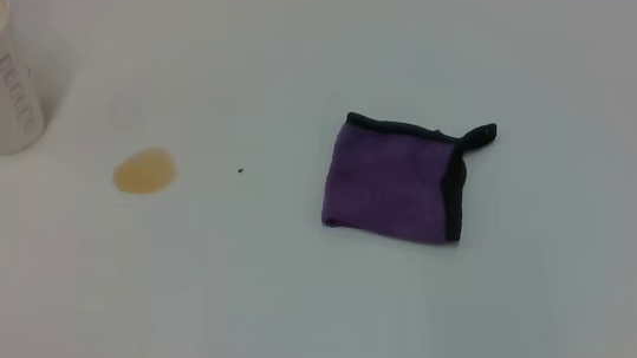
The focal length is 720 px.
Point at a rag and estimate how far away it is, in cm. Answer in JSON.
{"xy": [395, 180], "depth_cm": 58.6}
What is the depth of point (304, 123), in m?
0.629
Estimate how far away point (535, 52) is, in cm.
68.2
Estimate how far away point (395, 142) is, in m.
0.608
